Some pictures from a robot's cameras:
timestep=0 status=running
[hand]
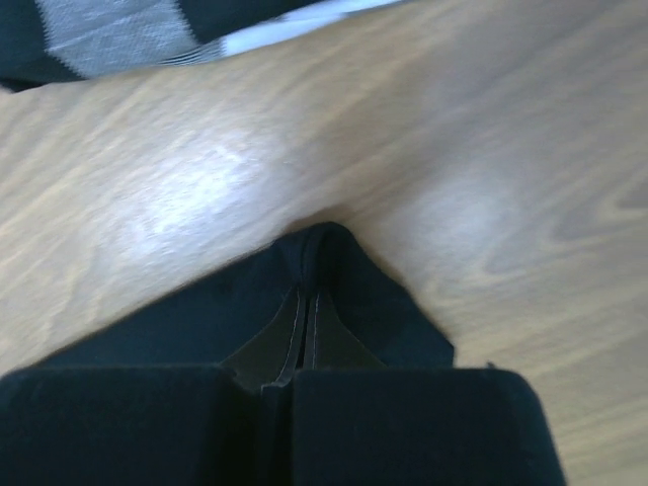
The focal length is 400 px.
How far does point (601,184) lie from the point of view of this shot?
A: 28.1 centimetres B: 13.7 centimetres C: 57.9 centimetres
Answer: B
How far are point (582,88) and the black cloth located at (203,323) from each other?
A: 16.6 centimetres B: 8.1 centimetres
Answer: A
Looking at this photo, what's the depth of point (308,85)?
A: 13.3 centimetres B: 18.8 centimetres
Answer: A
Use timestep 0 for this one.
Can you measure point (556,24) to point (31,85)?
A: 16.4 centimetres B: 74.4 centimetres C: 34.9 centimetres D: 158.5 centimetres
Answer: A
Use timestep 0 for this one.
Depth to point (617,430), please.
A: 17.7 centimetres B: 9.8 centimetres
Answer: A
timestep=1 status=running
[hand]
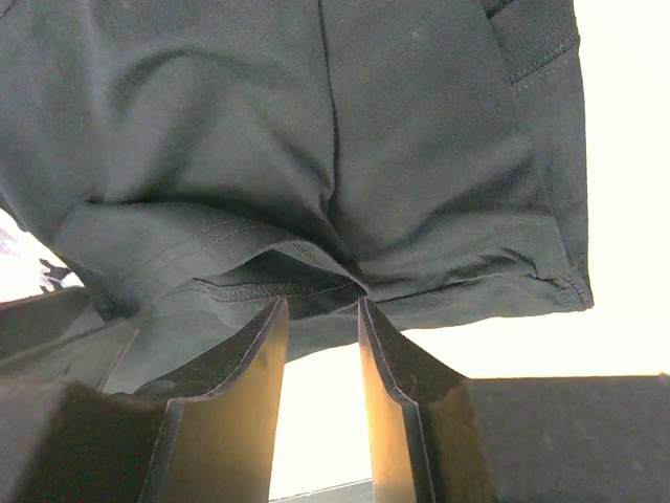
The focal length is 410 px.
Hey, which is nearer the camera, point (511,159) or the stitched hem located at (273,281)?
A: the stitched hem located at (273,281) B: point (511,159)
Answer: B
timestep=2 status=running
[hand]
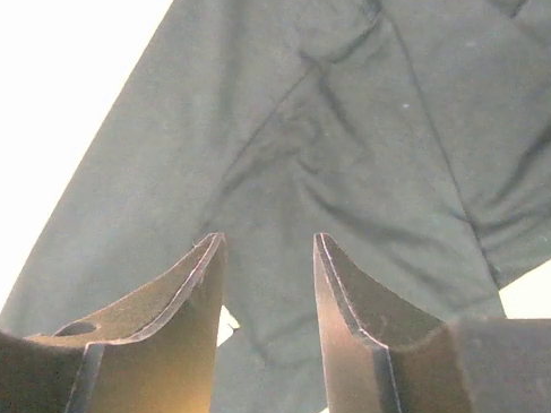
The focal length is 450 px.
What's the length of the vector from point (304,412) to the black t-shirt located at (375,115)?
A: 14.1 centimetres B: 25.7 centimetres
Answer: B
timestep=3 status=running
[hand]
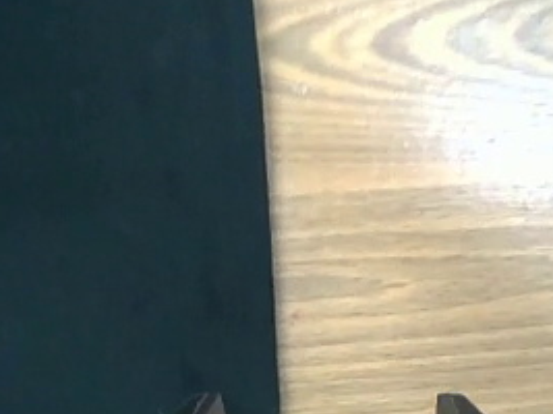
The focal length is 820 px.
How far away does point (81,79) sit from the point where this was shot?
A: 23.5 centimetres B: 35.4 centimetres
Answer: A
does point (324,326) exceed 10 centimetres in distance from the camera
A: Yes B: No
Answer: A
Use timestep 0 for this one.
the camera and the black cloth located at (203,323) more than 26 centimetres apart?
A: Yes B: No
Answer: B
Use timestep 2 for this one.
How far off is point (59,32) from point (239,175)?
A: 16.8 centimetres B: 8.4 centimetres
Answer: A
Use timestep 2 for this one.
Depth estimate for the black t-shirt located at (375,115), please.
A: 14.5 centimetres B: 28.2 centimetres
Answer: B
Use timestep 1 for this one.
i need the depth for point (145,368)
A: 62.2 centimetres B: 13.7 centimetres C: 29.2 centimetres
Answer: C
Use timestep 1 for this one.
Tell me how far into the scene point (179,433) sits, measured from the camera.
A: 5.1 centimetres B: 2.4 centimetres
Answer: A
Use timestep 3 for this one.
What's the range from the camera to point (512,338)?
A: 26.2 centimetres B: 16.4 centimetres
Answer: A
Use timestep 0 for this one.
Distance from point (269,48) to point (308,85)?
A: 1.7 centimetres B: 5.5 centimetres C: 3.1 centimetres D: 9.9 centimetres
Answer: A
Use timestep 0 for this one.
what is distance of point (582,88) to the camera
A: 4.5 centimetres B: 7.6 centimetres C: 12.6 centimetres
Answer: C
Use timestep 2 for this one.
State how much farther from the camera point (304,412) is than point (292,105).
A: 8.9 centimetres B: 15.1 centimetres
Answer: A
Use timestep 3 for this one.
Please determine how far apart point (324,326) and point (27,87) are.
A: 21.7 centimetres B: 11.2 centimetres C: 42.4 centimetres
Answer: B
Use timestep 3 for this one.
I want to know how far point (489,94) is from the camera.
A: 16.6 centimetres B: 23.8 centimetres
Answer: B
